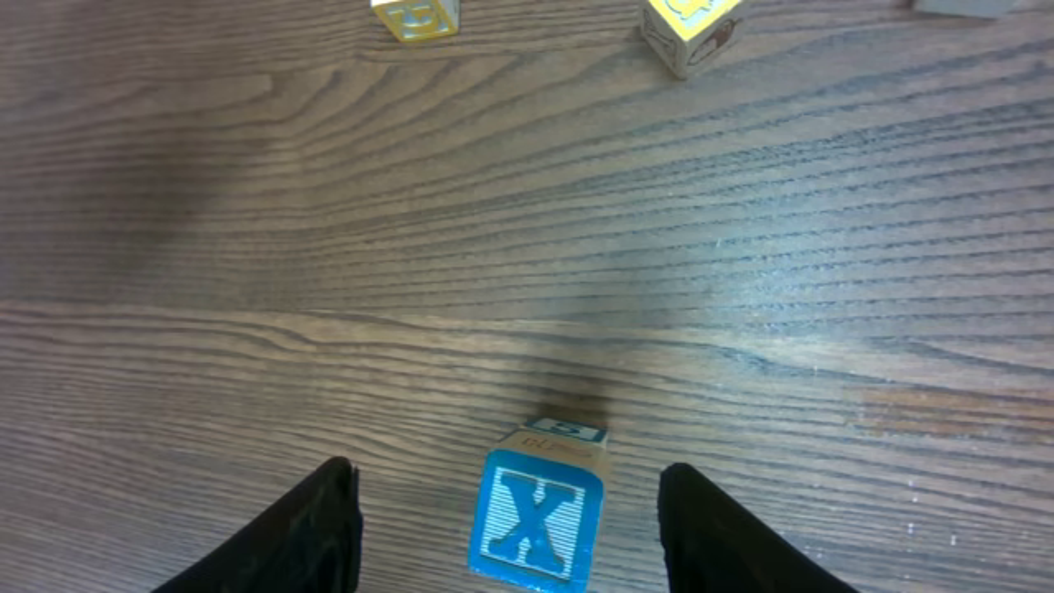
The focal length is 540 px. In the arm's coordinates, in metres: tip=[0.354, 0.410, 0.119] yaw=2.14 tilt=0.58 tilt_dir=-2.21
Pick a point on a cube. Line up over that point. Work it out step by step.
Cube: pixel (547, 466)
Where the gripper would land: (555, 453)
Gap right in the image ~ -0.002 m
Gap up in the image ~ -0.003 m
Image right, in the arm's axes = (cos(yaw), sin(yaw)) = (cos(2.14), sin(2.14)) = (-0.539, 0.842)
Image up, in the arm's axes = (-sin(yaw), cos(yaw)) = (-0.842, -0.539)
Move = gap right * image right + gap up * image up = -0.002 * (-0.539, 0.842) + (-0.003) * (-0.842, -0.539) = (0.004, 0.000) m
Goal = tip + move = (0.354, 0.410) + (0.004, 0.000) = (0.358, 0.410) m
Length of the move = sqrt(0.004**2 + 0.000**2) = 0.004 m
Lined up before moving (within 0.02 m)? 0.004 < 0.02, so yes
